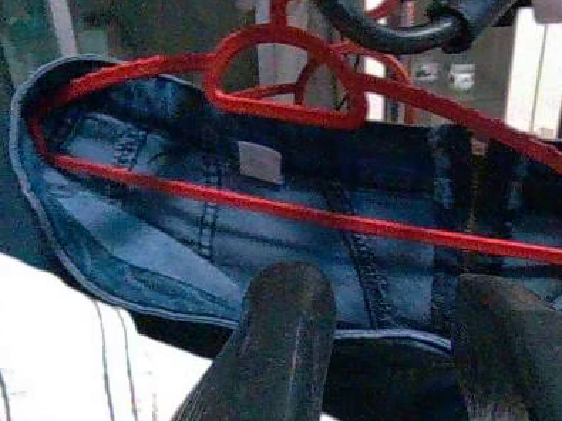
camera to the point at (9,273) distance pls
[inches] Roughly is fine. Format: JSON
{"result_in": 6}

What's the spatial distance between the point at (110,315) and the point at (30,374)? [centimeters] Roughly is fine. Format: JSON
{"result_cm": 2}

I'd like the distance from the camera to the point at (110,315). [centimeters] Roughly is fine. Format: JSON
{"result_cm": 16}

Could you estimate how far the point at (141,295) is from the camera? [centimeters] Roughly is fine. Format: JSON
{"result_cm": 25}

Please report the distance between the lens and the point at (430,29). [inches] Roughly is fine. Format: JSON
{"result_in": 5}

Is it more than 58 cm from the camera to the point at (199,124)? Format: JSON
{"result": false}

